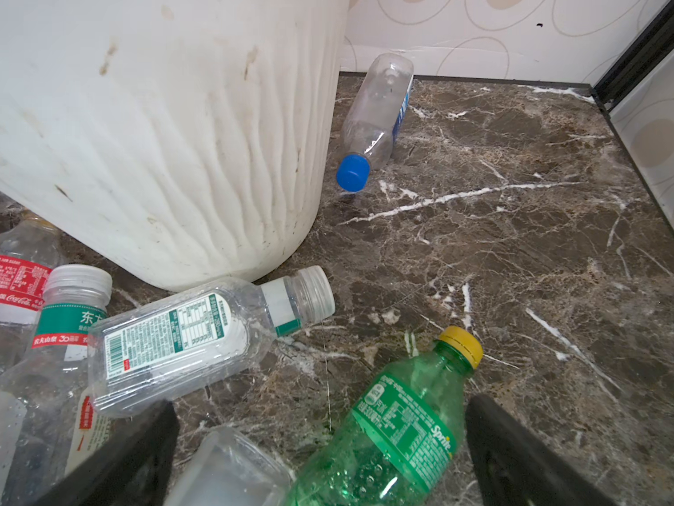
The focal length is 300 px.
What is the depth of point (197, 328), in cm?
19.3
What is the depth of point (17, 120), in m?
0.093
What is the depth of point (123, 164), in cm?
11.6
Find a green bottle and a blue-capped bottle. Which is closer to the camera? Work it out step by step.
Green bottle: at (380, 466), depth ~ 16.7 cm
Blue-capped bottle: at (376, 113), depth ~ 29.8 cm
Compare the depths: 16.7 < 29.8
Answer: green bottle
